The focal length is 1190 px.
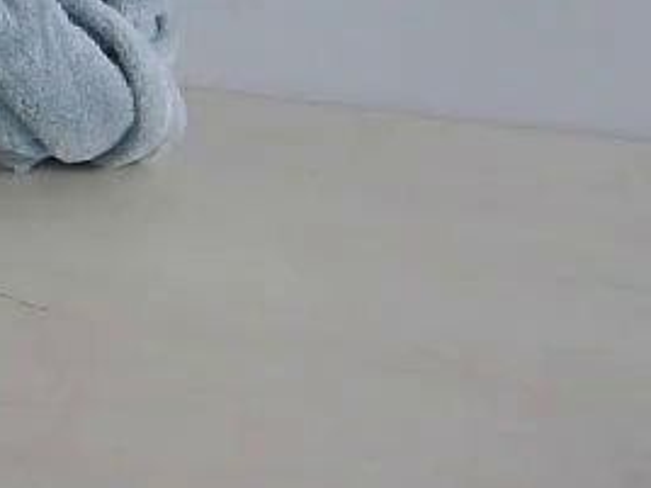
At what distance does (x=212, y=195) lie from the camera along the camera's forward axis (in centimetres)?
57.5

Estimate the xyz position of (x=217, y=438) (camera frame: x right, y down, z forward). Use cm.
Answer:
(-3.8, 6.9, 42.2)

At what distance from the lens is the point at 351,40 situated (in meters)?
0.65

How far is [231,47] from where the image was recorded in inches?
25.94

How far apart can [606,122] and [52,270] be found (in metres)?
0.33

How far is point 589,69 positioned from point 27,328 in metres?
0.34

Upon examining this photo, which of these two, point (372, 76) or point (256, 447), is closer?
point (256, 447)

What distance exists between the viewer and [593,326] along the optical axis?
51.8 cm

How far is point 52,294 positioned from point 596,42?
0.33 metres

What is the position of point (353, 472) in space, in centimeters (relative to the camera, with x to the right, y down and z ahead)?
(1.0, 7.9, 41.6)

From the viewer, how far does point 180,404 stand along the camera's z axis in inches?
17.14

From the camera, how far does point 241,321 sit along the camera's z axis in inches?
19.16

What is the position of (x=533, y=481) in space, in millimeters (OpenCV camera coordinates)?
(71, 83, 426)

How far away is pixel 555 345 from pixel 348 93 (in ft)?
0.74

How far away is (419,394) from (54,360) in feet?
0.46

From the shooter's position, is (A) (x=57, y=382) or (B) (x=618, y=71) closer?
(A) (x=57, y=382)

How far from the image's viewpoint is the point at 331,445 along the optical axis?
42.7 cm

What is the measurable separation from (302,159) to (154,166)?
0.08 m

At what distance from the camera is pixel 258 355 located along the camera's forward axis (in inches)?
18.45

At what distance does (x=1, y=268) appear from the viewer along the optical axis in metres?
0.50
